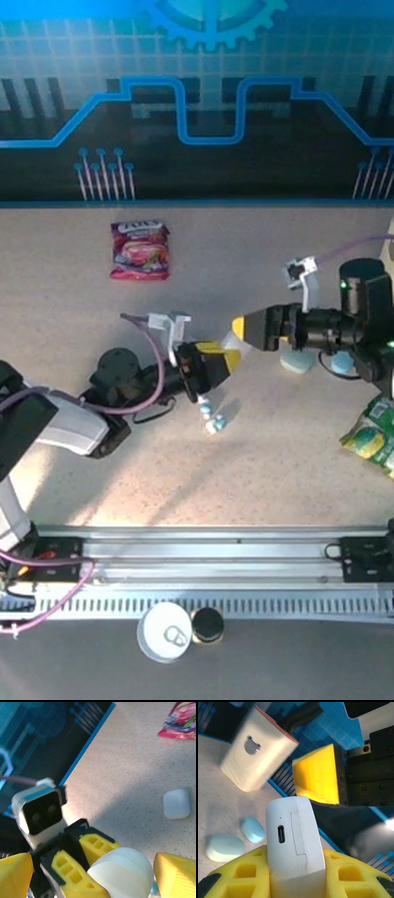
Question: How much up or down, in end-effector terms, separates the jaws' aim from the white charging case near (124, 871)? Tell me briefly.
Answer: Roughly 1.8cm down.

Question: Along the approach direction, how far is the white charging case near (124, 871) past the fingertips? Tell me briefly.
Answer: 0.8cm in the pointing direction.

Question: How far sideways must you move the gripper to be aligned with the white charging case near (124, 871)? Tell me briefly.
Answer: About 2.2cm right.

